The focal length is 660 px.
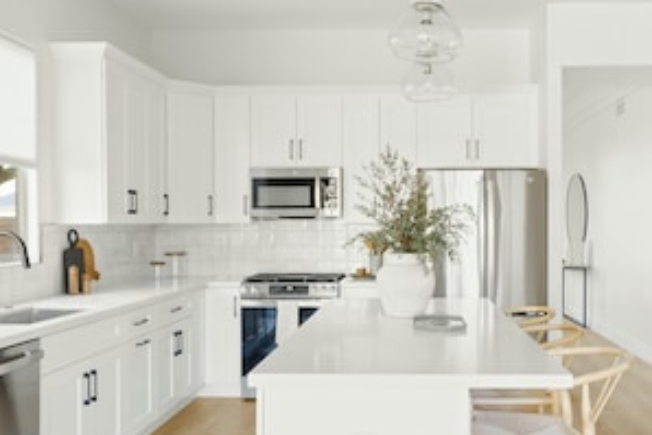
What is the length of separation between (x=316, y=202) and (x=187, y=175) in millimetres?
1017

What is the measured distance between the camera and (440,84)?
2.82 metres

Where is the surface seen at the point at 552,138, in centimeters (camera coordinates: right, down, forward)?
(166, -58, 463)

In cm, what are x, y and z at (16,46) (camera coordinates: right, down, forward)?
(-171, -96, 401)

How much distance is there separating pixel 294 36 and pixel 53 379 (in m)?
3.65

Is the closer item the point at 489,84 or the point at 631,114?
the point at 489,84

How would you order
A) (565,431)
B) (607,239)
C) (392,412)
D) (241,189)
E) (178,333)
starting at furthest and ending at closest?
1. (607,239)
2. (241,189)
3. (178,333)
4. (565,431)
5. (392,412)

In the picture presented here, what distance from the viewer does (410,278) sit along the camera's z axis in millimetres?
2778

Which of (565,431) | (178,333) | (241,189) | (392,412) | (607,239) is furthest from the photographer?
(607,239)

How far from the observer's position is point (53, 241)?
4346 mm

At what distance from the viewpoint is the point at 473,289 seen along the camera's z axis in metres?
4.79

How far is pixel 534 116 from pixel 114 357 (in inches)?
136

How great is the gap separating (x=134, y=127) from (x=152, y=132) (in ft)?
0.92

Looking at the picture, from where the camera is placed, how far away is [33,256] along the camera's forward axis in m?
4.14

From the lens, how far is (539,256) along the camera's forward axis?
4.66 meters

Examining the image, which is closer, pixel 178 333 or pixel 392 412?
pixel 392 412

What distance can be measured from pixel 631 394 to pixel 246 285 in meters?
3.05

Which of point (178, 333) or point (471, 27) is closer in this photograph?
point (178, 333)

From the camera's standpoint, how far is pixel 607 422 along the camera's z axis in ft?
13.7

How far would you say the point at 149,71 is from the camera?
16.3 feet

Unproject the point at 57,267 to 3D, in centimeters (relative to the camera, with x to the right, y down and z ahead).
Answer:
(-164, 32, 437)

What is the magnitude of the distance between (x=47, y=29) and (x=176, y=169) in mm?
1368

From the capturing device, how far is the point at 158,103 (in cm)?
515
